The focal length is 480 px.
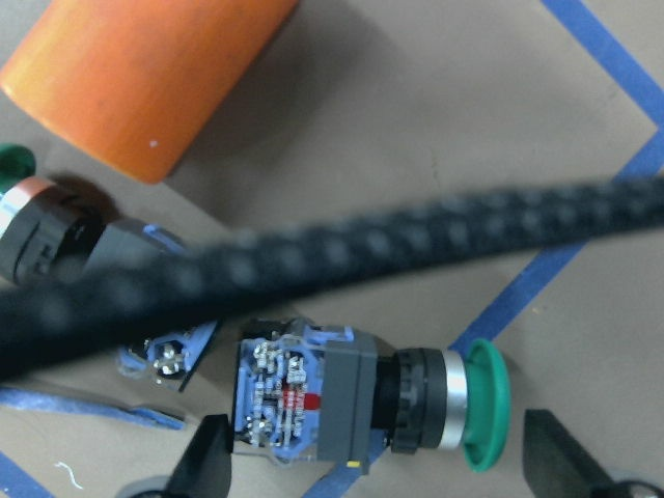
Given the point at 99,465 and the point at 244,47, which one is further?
the point at 99,465

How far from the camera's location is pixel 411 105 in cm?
16.1

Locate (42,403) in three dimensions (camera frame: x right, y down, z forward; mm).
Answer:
(-96, 51, 156)

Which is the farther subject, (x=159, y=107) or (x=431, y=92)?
(x=431, y=92)

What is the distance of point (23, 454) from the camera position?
6.23 inches

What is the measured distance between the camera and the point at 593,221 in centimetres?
16.8

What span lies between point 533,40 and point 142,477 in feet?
0.651

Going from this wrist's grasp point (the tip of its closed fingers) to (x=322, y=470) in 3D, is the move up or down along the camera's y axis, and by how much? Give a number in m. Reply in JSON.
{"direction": "down", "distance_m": 0.019}

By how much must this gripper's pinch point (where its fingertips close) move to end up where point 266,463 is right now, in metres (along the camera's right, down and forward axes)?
(-0.036, 0.016, 0.005)

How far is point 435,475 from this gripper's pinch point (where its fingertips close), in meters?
0.033

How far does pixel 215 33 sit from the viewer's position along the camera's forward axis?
4.67 inches

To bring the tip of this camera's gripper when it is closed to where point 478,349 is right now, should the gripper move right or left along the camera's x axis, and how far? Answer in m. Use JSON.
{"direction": "right", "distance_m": 0.032}

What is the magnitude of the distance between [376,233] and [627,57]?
10.7 centimetres

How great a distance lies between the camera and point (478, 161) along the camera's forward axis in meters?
0.164

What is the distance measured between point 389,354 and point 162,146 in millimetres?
99

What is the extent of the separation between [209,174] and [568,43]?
0.129m

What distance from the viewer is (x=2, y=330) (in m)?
0.124

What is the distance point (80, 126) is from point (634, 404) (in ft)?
0.653

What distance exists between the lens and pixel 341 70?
6.23 inches

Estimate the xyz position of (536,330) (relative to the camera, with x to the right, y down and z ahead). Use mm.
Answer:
(71, 29, 170)

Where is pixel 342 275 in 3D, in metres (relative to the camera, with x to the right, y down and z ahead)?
(0.002, 0.009, 0.161)

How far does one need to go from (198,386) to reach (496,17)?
0.523 feet

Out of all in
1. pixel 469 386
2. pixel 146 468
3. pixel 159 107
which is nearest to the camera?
pixel 159 107

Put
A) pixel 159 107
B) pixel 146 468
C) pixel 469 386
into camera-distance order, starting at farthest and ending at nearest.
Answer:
pixel 146 468 → pixel 469 386 → pixel 159 107

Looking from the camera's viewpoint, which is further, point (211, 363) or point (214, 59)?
point (211, 363)

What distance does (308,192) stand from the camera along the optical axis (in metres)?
0.160

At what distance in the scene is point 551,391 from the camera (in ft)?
0.563
